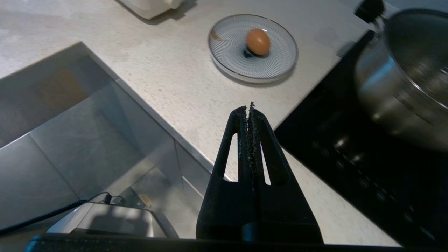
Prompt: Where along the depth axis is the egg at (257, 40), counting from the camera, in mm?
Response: 441

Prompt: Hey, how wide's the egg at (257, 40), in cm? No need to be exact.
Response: 5

